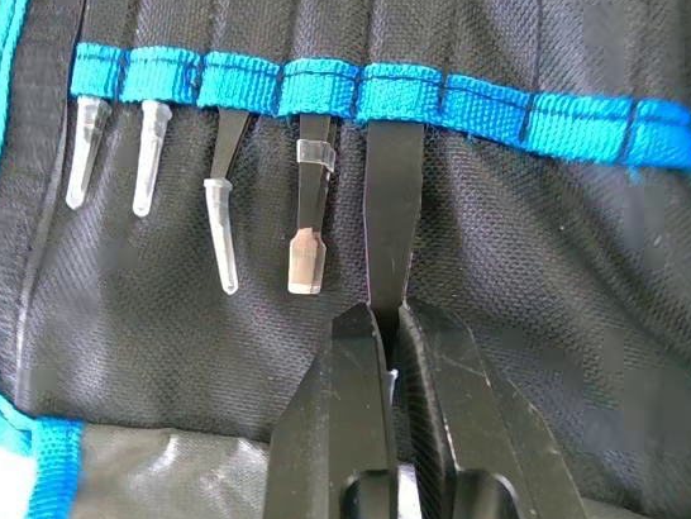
Work out whether the spot at pixel 187,239 or the spot at pixel 279,441 is the more distant one.

the spot at pixel 187,239

From this vantage point, how far off is the tweezer @ 391,205, in centimeters?

approx. 10cm

What's the distance to the spot at pixel 99,99 from the camera position, in centimeters?

approx. 11cm

